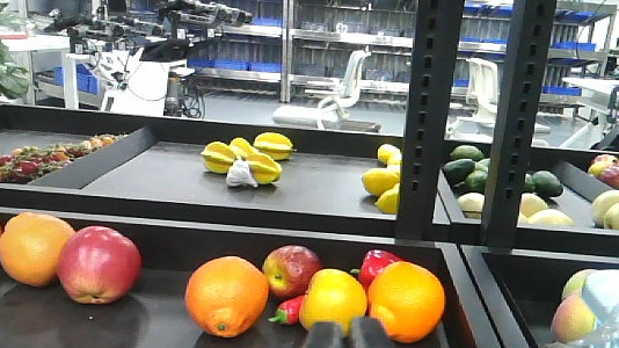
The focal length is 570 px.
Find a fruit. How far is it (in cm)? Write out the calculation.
Location: (33, 239)
Endpoints: (17, 281), (45, 215)
Size in pixels = sqrt((45 - 17)^2 + (281 - 215)^2) = 72 px
Real size ≈ 9.1 cm
Distance = focal length * real size / size in pixels = 570 * 9.1 / 72 = 72.0 cm
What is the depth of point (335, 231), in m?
0.928
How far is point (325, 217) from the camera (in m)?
0.923
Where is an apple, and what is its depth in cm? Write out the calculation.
Location: (100, 262)
Endpoints: (75, 299), (120, 233)
Size in pixels = sqrt((120 - 75)^2 + (299 - 233)^2) = 80 px
Real size ≈ 9.5 cm
Distance = focal length * real size / size in pixels = 570 * 9.5 / 80 = 67.7 cm
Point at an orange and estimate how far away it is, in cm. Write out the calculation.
Location: (226, 296)
Endpoints: (197, 324), (255, 266)
Size in pixels = sqrt((255 - 197)^2 + (324 - 266)^2) = 82 px
Real size ≈ 9.1 cm
Distance = focal length * real size / size in pixels = 570 * 9.1 / 82 = 63.3 cm
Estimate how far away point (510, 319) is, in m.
0.628
